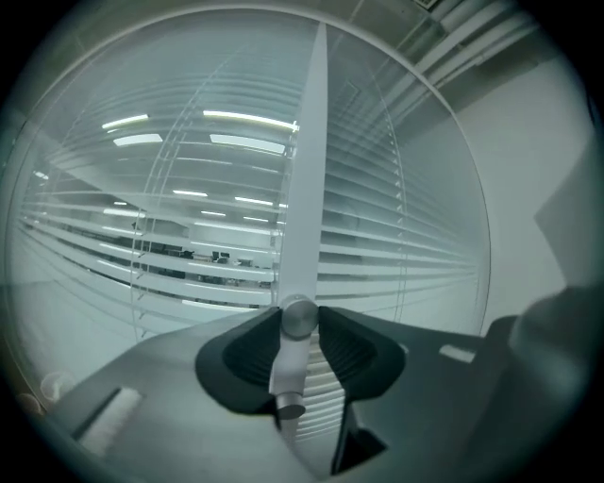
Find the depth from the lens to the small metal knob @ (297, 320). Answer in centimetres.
Approx. 9.7cm
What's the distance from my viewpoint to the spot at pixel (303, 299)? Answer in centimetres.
Approx. 9.8cm
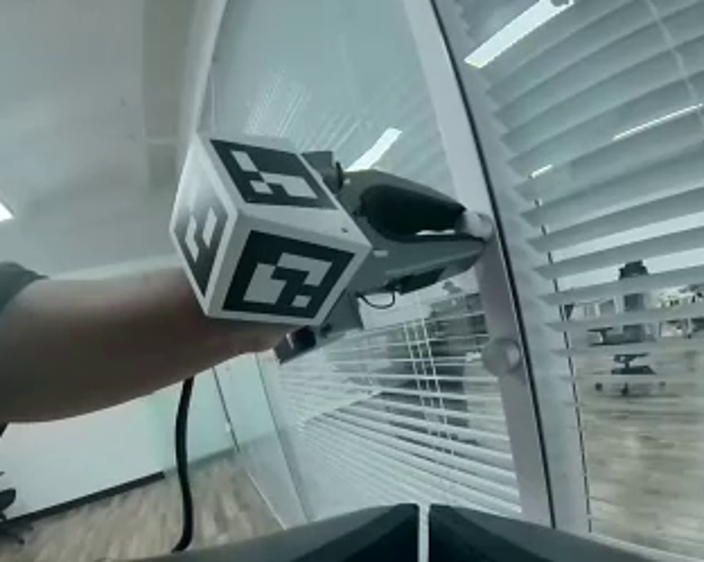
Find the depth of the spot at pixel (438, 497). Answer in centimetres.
Approx. 36.3cm
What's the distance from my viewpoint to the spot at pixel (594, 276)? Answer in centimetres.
Approx. 19.4cm
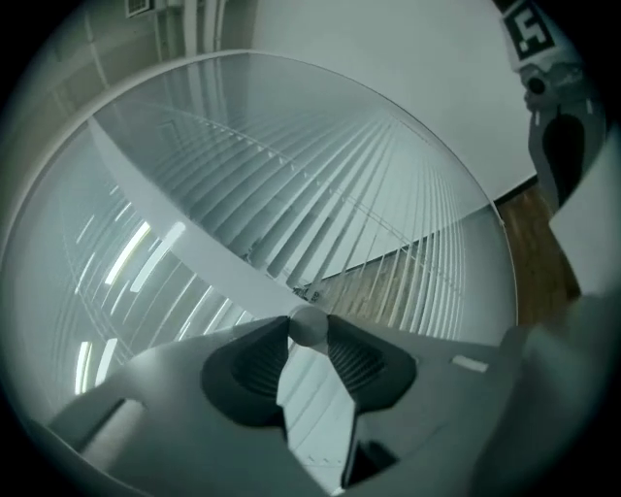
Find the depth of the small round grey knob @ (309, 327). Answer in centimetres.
Approx. 9.9cm
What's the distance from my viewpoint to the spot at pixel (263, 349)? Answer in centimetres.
Approx. 6.7cm
